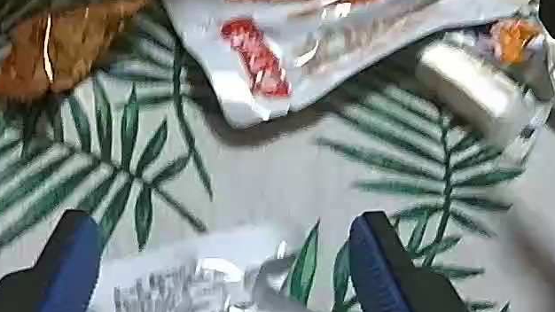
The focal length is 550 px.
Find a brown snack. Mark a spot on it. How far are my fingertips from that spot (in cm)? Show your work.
Where the fingertips would meet: at (225, 223), depth: about 13.1 cm
Brown snack: at (50, 55), depth: about 17.3 cm
Forward = object depth - fingertip depth = 17.3 - 13.1 = 4.2 cm
Right of the fingertips: about -5.7 cm
Down from the fingertips: about -4.3 cm
Distance = sqrt(forward^2 + right^2 + down^2) = sqrt(4.2^2 + (-5.7)^2 + (-4.3)^2) = 8.3 cm
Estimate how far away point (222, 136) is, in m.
0.182
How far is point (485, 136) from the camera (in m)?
0.190
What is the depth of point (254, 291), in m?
0.132
